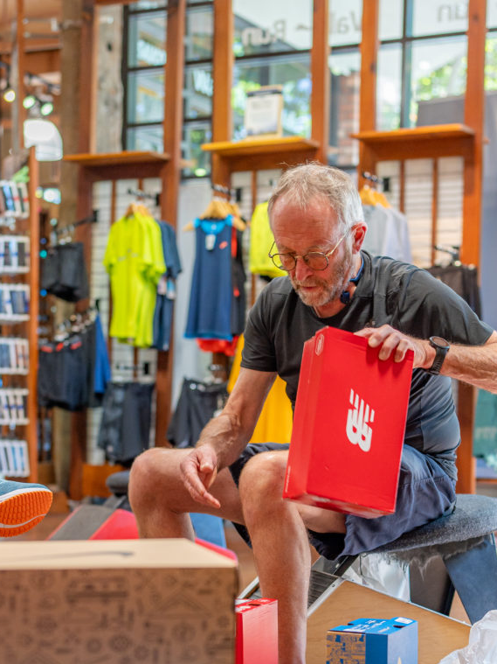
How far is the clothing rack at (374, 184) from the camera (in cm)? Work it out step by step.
Opposite edges: (361, 186), (390, 186)
Real size: about 18.6 cm
Apparent size = 390 - 361 = 29 px
Focal length: about 970 px
Depth = focal length * real size / apparent size = 970 * 18.6 / 29 = 622.1 cm
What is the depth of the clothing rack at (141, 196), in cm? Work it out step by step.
Opposite edges: (127, 193), (160, 197)
Real size: about 23.7 cm
Apparent size = sqrt((160 - 127)^2 + (197 - 193)^2) = 33 px
Depth = focal length * real size / apparent size = 970 * 23.7 / 33 = 696.6 cm
